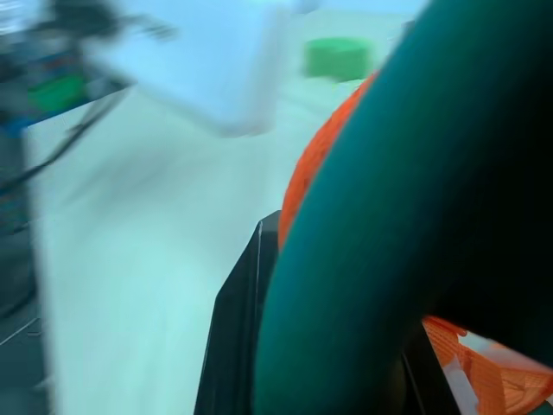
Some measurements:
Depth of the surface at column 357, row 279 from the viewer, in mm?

Around 51 mm.

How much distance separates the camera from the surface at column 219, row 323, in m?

Around 0.064 m.

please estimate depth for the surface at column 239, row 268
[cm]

Around 7.2 cm.

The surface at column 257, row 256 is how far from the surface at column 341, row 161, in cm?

Around 3.0 cm.

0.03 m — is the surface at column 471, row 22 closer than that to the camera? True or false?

False.

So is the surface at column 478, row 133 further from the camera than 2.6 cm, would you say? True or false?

True.

